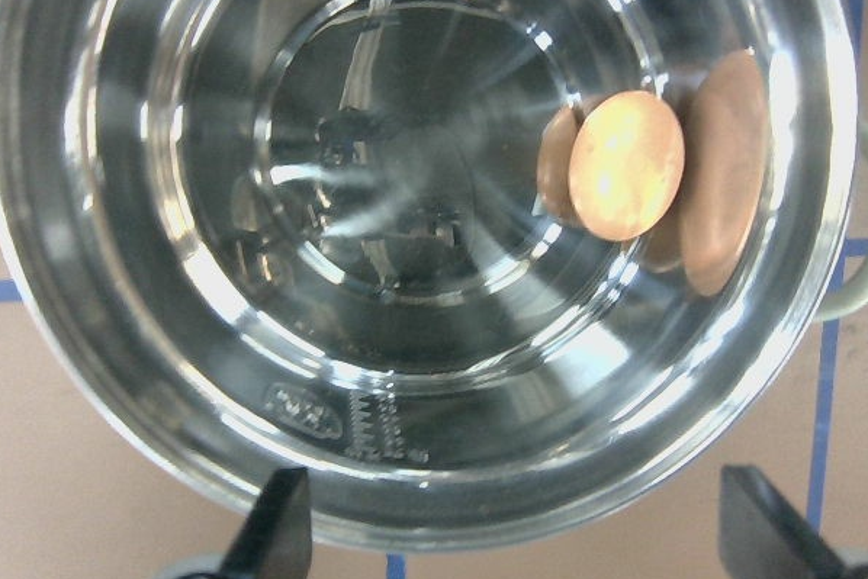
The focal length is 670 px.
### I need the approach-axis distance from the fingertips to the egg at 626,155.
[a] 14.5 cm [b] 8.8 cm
b

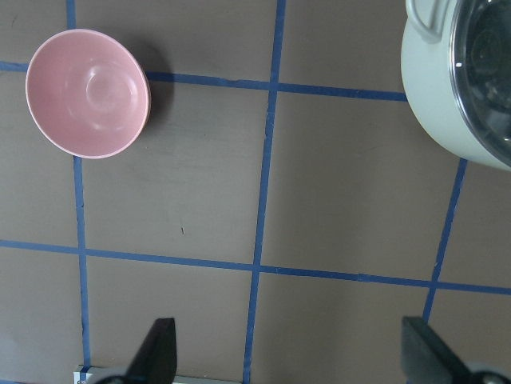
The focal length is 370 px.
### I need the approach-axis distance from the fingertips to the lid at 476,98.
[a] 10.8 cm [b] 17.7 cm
b

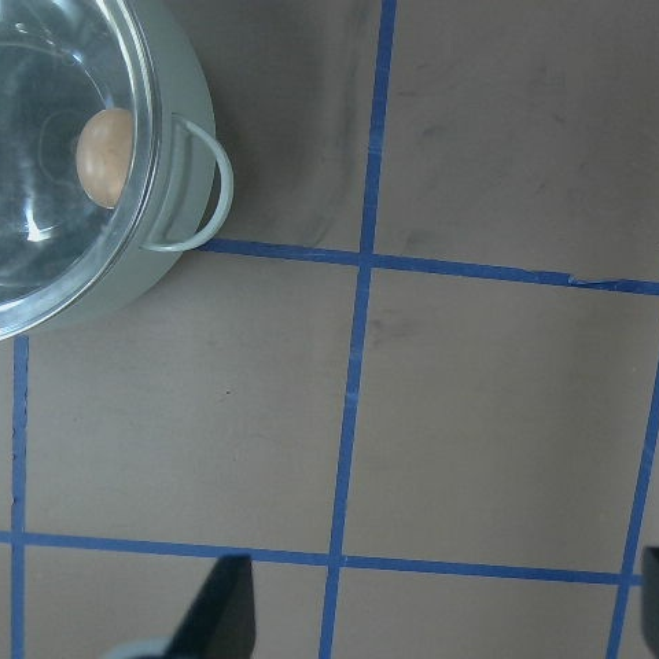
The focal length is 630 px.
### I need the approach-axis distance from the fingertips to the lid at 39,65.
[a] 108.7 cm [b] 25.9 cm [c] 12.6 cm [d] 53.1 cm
b

